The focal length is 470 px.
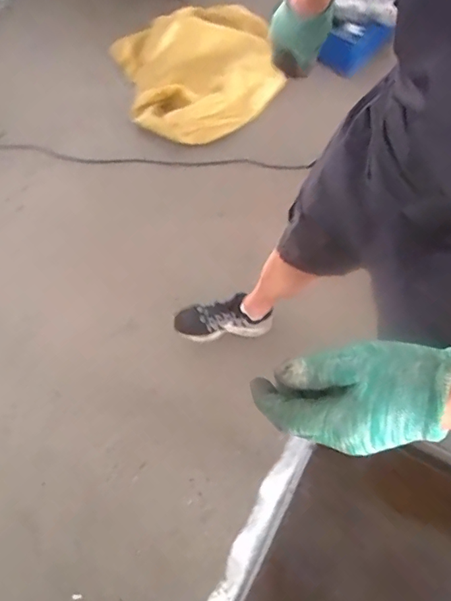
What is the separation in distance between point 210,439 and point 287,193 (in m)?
0.870

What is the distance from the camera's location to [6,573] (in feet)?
3.794

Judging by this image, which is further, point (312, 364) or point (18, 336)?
point (18, 336)

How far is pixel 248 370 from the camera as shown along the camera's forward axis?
4.430ft

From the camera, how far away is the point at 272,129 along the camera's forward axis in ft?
5.817

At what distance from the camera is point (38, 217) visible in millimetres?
1640

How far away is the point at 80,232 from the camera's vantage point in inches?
64.61

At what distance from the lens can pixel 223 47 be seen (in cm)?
179.1

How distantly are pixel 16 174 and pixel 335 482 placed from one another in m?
1.537

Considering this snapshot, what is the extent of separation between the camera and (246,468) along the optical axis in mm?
1270

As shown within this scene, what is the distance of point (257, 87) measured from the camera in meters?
1.670

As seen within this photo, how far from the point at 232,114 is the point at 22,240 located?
0.843m

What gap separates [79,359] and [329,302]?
79.2cm

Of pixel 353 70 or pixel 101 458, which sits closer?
pixel 101 458

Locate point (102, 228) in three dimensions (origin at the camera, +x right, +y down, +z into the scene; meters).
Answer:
(-0.432, -0.248, 1.653)

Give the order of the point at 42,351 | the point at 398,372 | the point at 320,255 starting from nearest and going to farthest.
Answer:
the point at 398,372 → the point at 320,255 → the point at 42,351

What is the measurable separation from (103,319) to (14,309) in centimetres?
29.0

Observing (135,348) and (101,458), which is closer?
(101,458)

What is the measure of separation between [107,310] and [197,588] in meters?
0.873

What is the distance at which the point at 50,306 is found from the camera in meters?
1.539

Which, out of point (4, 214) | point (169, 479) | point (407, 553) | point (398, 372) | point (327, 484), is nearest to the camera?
point (398, 372)

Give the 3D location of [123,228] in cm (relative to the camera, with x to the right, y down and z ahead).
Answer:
(-35.9, -24.9, 165.9)

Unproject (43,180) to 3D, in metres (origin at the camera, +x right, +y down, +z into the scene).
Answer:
(-0.647, -0.425, 1.684)
